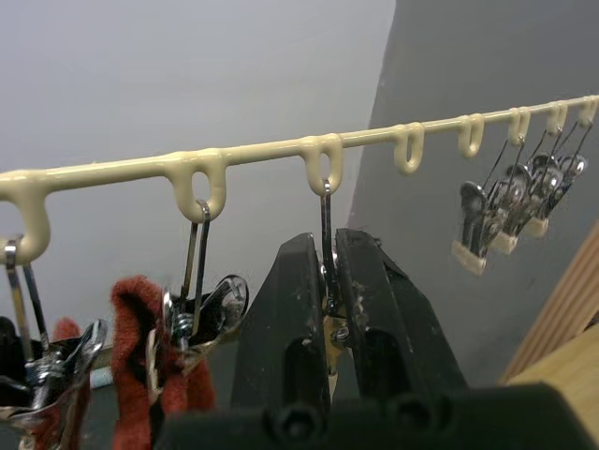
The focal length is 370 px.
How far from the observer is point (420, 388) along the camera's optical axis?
0.188 feet

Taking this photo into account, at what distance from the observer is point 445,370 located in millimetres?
61

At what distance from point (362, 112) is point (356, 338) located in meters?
0.893

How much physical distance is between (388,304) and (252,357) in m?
0.027

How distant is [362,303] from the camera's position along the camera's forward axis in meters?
0.071

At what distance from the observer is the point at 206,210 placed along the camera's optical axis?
111 mm

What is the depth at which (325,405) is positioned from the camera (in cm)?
6.1

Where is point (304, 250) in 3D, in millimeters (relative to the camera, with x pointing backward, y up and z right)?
(-94, -7, 1)

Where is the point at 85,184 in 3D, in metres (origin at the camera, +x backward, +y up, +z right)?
(-0.089, 0.010, -0.052)

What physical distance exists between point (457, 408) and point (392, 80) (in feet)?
2.892

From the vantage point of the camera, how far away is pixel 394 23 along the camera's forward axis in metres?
0.807

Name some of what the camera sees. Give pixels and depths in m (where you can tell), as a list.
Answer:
- pale-yellow clip hanger (254,153)
- metal clip (325,211): 0.124 m

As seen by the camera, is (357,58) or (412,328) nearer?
(412,328)

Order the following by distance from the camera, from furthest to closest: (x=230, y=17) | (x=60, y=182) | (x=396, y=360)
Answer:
(x=230, y=17) → (x=60, y=182) → (x=396, y=360)

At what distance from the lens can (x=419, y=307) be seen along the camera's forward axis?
0.238 ft

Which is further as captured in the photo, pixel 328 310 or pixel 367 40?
pixel 367 40

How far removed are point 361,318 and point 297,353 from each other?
0.014m

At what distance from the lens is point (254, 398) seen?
0.060 metres
